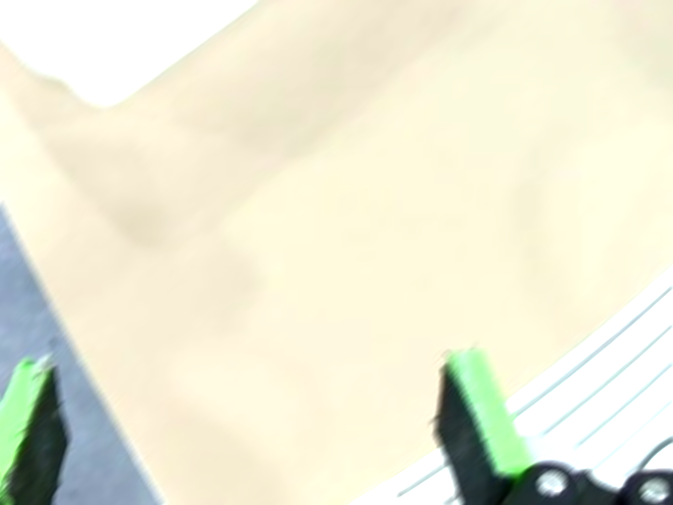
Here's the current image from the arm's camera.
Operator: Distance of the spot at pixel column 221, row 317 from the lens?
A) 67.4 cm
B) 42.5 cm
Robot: B) 42.5 cm
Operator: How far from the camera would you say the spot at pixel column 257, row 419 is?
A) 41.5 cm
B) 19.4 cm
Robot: A) 41.5 cm
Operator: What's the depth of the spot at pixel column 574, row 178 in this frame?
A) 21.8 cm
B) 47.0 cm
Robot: B) 47.0 cm
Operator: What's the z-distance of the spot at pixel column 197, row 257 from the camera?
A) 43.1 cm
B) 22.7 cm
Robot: A) 43.1 cm
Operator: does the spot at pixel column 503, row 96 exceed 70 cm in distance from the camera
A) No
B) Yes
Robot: A) No
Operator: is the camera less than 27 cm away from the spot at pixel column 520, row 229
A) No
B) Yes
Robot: A) No
